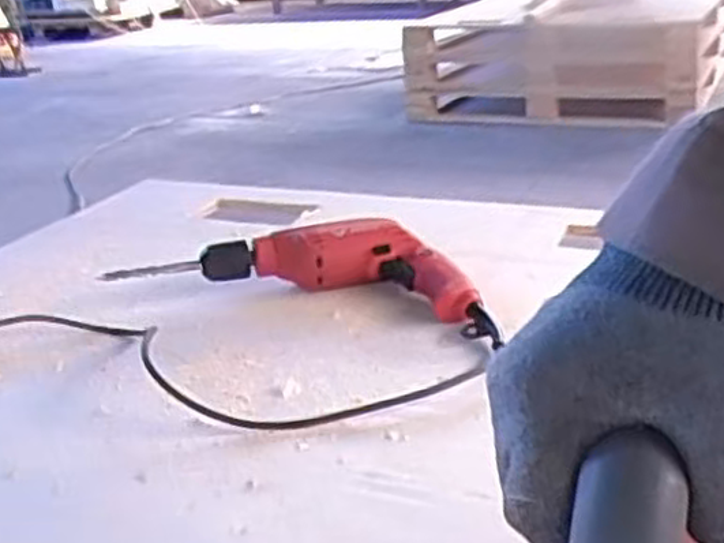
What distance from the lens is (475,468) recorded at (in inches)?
26.49

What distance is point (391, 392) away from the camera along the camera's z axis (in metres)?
0.778

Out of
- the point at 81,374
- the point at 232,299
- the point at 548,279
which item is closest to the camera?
the point at 81,374

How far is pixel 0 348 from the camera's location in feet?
2.870

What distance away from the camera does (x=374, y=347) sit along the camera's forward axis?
33.96 inches

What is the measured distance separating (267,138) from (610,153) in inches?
39.57

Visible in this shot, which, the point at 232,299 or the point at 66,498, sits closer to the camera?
the point at 66,498

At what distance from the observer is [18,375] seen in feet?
2.716

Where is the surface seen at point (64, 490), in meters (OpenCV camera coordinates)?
(-0.208, 0.153, 0.657)

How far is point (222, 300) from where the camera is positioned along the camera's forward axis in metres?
0.961

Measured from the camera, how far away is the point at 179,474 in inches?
26.71

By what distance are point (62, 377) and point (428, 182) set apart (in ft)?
6.031

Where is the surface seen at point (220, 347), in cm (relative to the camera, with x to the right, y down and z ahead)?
(-13.2, 7.0, 87.5)

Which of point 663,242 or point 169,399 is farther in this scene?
point 169,399

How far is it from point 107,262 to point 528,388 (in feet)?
2.779

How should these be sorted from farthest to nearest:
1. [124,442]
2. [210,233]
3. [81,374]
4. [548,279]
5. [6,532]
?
1. [210,233]
2. [548,279]
3. [81,374]
4. [124,442]
5. [6,532]

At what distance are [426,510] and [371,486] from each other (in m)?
0.045

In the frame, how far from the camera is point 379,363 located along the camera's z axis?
0.833 meters

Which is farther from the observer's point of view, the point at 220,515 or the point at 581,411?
the point at 220,515

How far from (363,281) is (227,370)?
20.8 cm

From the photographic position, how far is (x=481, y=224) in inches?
47.99

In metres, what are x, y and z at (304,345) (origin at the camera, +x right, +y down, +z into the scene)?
(-0.052, 0.067, 0.857)
